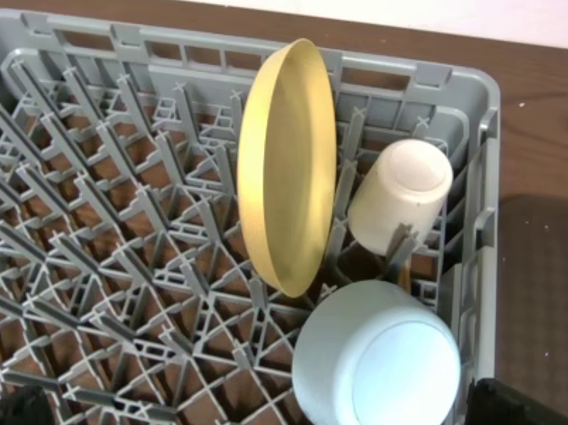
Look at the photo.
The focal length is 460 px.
(1) Would a 400 mm advance of the TCP along its approach vector fall short of the yellow plate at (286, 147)? Write 1 for yes and 0 for no.
Solution: 0
(2) I'm aiming for the yellow plate: left or right from here? Answer in a sentence.
Solution: To line up with the yellow plate, the gripper must shift right.
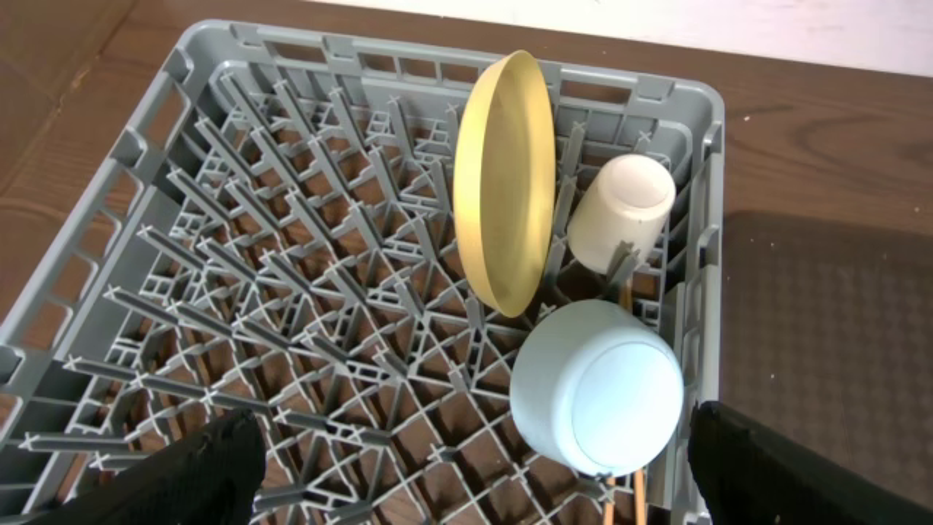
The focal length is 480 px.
(3) Would a 180 mm advance of the TCP along its approach vector fall short of the yellow plate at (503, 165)? Write 1 for yes and 0 for no.
Solution: 1
(4) I'm aiming for the yellow plate: left or right from here? Answer in a sentence.
Solution: To line up with the yellow plate, the gripper must shift right.
